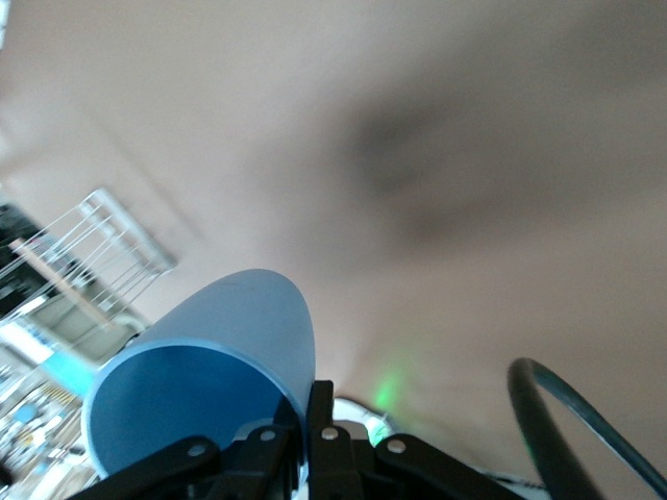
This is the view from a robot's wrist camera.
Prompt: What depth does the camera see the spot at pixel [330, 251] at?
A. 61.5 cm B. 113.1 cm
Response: A.

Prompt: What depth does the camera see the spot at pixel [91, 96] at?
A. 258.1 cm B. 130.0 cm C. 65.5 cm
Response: C.

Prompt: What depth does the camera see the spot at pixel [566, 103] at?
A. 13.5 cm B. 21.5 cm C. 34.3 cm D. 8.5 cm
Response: C.

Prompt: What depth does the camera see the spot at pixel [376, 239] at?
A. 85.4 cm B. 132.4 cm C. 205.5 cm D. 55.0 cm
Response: D.

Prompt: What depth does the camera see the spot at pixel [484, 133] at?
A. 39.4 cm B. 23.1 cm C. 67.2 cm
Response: A.

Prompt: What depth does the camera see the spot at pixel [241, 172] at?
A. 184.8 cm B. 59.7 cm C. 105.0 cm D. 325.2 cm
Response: B.

